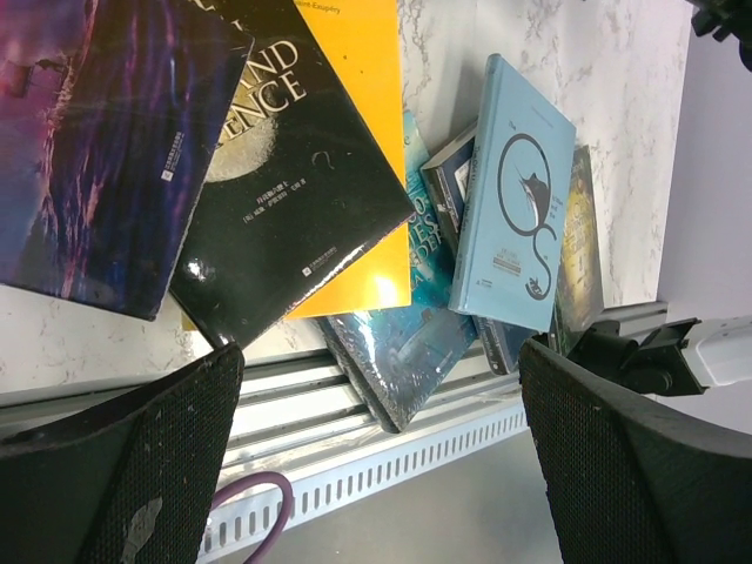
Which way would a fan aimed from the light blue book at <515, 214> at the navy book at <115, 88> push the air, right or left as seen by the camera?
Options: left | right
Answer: left
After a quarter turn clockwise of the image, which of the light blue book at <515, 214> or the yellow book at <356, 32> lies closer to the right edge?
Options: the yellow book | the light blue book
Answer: the yellow book
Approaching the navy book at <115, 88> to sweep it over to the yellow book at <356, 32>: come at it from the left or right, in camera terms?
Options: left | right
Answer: left
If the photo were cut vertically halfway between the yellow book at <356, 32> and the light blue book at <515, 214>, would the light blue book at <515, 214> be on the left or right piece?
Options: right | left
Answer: right
